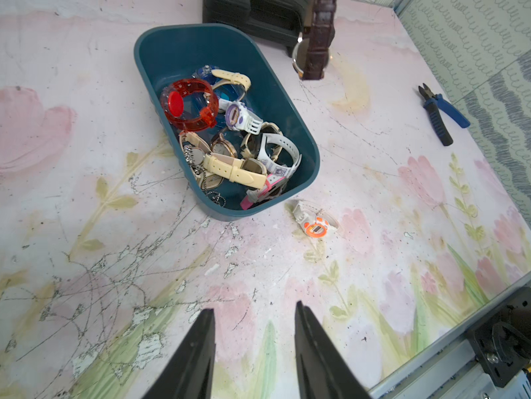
**Question:** In the direction the fingers point, how far is the teal storage box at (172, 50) ahead of the jaws? I need it in inches. Round it. Number only.
**Answer:** 11

**Question:** Where's the teal storage box relative to the claw, left or right?
**Answer:** left

**Question:** what's the forward distance to the watch at (232, 168) from the fingertips along the tool axis
I need it in inches. Round it. Number only.
**Answer:** 6

**Question:** In the hand cam, gripper up or down to aim squarely at the teal storage box?
**Answer:** up

**Question:** Check: the watch at (232, 168) lies to the left of the end effector? True or false?
**Answer:** true

